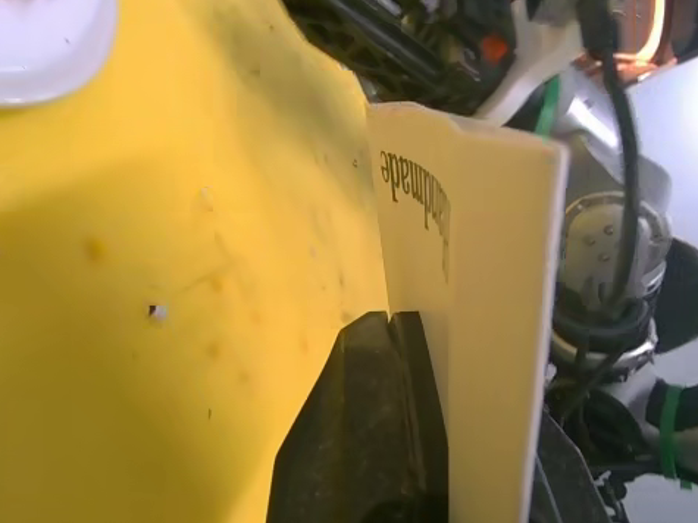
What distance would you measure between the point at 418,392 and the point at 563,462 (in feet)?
0.06

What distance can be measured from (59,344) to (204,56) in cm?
13.9

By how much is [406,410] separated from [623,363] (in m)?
0.29

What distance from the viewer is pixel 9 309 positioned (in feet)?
0.35

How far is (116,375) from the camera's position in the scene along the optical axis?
0.12 meters

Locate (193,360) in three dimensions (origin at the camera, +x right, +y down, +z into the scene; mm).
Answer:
(-40, 26, 149)

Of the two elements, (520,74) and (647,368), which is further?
(647,368)

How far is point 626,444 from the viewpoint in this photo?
1.084 ft

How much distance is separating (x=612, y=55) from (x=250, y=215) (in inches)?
5.45

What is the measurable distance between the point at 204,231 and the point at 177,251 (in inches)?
0.69

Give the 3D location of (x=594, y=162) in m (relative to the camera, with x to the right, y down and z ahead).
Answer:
(0.114, -0.046, 0.266)

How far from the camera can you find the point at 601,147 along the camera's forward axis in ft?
0.87

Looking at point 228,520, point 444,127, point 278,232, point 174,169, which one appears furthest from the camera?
point 278,232

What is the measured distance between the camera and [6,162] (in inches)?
4.79

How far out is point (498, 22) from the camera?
0.754 feet

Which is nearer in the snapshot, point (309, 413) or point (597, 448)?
point (309, 413)

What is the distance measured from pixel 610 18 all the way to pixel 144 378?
18.8cm

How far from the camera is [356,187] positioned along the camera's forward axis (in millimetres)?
324

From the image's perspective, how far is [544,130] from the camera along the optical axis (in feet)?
0.84

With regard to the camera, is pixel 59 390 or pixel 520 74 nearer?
pixel 59 390

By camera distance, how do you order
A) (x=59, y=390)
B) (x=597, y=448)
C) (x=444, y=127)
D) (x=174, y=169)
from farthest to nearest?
1. (x=597, y=448)
2. (x=174, y=169)
3. (x=59, y=390)
4. (x=444, y=127)

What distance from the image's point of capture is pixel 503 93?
0.784 feet

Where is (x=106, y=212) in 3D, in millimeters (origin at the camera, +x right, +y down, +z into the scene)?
(-59, -12, 141)
